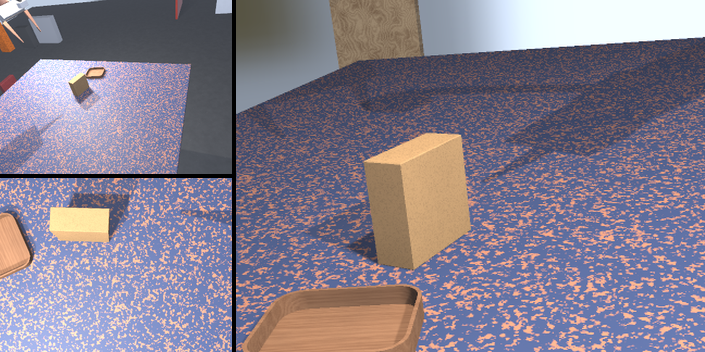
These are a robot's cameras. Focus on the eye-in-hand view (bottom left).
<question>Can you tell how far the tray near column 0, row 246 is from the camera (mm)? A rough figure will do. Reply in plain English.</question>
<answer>The depth of the tray near column 0, row 246 is 484 millimeters.</answer>
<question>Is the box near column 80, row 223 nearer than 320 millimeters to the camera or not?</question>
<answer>no</answer>
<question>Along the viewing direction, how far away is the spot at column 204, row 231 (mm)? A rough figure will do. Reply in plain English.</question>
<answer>The image puts the spot at column 204, row 231 at a depth of 497 millimeters.</answer>
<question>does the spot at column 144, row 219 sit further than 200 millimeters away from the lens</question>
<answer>yes</answer>
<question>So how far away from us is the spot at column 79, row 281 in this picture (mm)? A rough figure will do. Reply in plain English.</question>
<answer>The distance from the camera to the spot at column 79, row 281 is 485 millimeters.</answer>
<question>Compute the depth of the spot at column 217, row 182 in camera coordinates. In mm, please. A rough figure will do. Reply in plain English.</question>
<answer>Judging by eye, the spot at column 217, row 182 is 505 millimeters from the camera.</answer>
